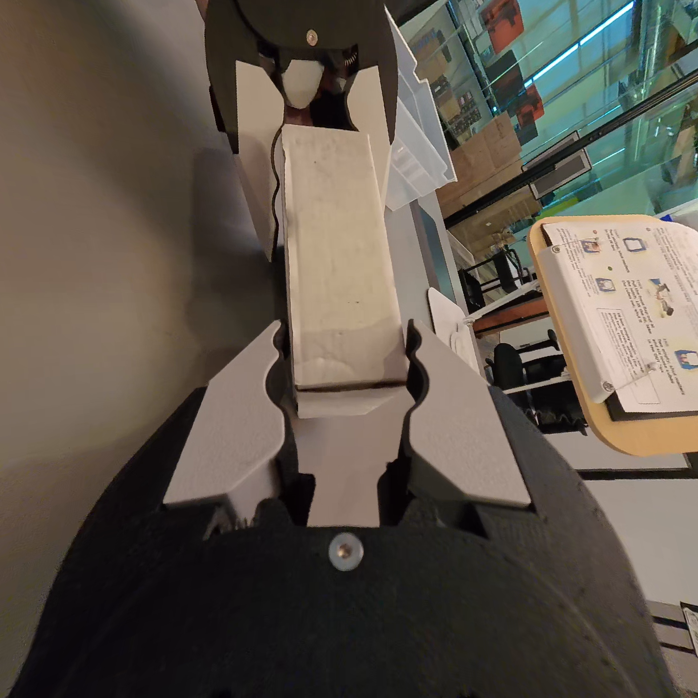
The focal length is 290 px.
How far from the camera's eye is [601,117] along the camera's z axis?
4.35 metres

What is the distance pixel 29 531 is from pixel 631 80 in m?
7.01

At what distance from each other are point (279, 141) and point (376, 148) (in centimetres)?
6.2

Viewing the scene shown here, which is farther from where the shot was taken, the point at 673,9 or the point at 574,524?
the point at 673,9

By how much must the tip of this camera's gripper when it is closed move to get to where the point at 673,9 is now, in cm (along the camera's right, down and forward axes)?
(373.3, -389.9, 322.1)

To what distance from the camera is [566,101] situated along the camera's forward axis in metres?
4.59

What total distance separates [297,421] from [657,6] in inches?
259.31

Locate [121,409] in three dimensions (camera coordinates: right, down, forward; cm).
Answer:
(-11.0, 2.9, 14.2)

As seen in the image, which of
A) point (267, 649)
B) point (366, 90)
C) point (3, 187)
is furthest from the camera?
point (366, 90)

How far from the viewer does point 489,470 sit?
0.07 meters

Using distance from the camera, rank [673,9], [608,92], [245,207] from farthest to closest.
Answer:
[608,92] → [673,9] → [245,207]

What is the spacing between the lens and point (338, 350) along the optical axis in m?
0.12

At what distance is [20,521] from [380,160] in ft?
0.83

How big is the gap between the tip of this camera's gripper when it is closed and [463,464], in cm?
9.8

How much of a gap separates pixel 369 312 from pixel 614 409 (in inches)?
14.64

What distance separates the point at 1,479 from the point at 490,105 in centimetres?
636.4

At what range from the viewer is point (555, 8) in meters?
3.88

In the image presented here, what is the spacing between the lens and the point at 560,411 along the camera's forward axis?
1.88 metres

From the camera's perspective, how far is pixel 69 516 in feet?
0.39

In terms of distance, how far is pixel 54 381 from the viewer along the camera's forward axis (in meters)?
0.13

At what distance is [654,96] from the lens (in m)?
1.28

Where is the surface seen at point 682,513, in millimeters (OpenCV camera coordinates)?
(3394, 1670, 2980)

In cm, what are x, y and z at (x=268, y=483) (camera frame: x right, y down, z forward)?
(-1.9, 3.2, 6.9)

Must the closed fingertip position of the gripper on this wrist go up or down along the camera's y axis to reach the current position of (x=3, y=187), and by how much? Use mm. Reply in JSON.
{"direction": "up", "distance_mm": 58}

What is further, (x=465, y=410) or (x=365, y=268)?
(x=365, y=268)

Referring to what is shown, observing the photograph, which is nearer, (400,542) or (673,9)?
(400,542)

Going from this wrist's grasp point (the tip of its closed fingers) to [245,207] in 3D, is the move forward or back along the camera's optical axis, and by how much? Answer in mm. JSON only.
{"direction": "forward", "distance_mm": 89}
